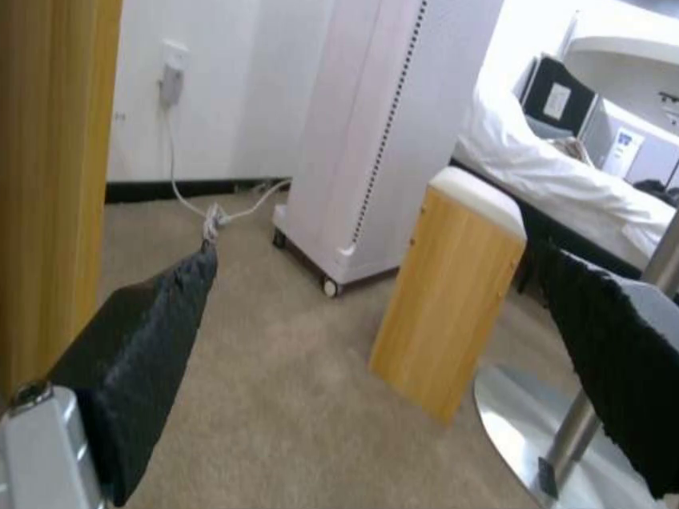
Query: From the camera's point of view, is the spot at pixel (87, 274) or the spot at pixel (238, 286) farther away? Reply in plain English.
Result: Between the spot at pixel (238, 286) and the spot at pixel (87, 274), the object deeper in the scene is the spot at pixel (238, 286).
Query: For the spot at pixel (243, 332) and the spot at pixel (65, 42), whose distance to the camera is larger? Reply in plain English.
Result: Of the spot at pixel (243, 332) and the spot at pixel (65, 42), the one sitting further away is the spot at pixel (243, 332).
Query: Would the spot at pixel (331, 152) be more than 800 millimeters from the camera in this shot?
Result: Yes.
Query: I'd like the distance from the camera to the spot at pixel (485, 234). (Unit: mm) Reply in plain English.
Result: From the viewpoint of this photo, the spot at pixel (485, 234) is 809 millimeters away.
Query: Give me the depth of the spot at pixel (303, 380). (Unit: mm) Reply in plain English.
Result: The distance from the camera to the spot at pixel (303, 380) comes out to 862 millimeters.
